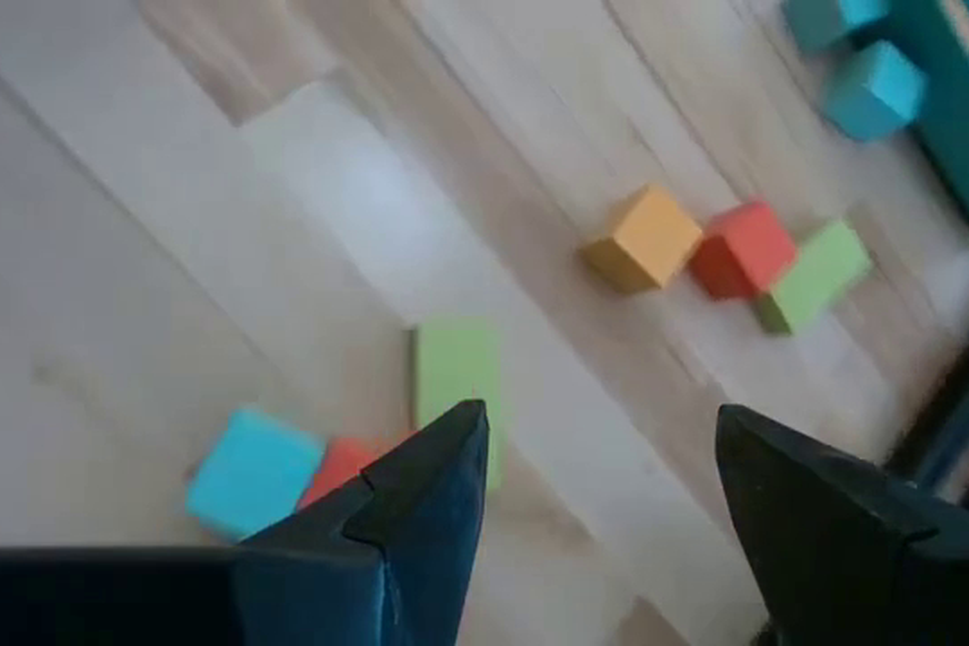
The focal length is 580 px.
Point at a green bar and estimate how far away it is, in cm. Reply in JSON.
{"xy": [454, 381], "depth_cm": 21.6}
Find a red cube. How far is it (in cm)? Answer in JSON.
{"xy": [742, 250], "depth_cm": 23.4}
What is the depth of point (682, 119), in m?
0.265
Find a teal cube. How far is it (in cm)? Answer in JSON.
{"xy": [244, 471], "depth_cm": 17.1}
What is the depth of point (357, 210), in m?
0.216
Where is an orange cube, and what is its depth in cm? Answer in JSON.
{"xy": [646, 237], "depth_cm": 22.1}
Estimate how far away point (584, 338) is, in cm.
24.2
